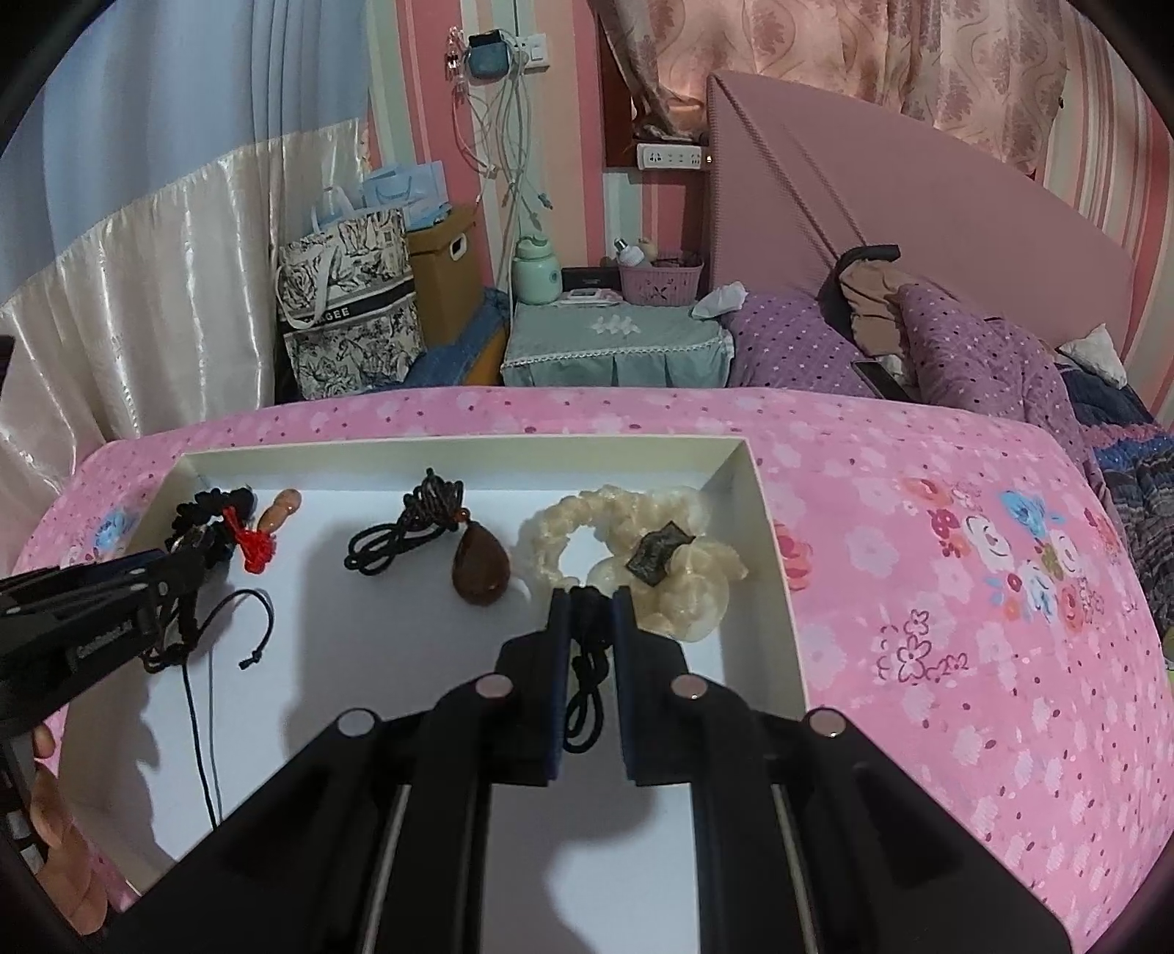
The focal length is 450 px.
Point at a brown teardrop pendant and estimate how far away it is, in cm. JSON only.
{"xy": [478, 564], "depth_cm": 17.8}
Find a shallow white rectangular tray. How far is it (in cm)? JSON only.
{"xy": [588, 866], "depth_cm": 10.6}
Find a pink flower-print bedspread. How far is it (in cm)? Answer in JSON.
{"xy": [952, 634], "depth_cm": 13.7}
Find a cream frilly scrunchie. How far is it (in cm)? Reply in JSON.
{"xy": [687, 607], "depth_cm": 14.6}
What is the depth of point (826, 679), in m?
0.140
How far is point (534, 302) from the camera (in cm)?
100.7
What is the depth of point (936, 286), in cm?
83.3
